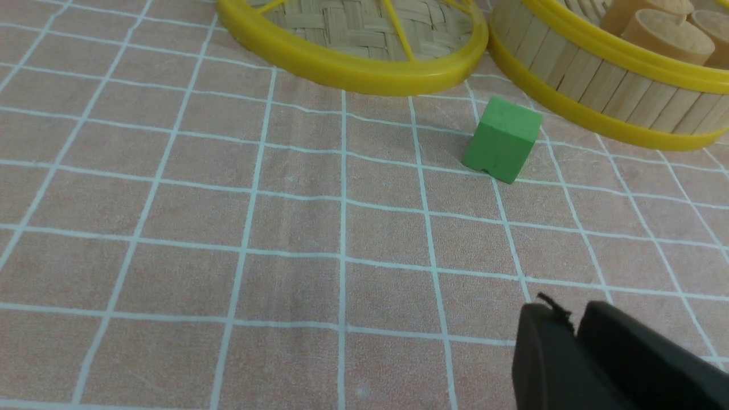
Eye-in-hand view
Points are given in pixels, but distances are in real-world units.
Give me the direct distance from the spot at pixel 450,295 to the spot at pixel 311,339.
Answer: 75 millimetres
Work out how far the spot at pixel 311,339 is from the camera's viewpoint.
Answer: It's roughly 226 millimetres from the lens.
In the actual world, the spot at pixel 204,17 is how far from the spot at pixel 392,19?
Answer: I'd say 140 millimetres.
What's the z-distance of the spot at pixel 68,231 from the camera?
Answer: The spot at pixel 68,231 sits about 237 millimetres away.
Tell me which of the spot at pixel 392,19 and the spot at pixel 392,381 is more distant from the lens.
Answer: The spot at pixel 392,19, by depth.
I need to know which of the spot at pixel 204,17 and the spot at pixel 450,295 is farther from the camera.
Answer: That would be the spot at pixel 204,17.
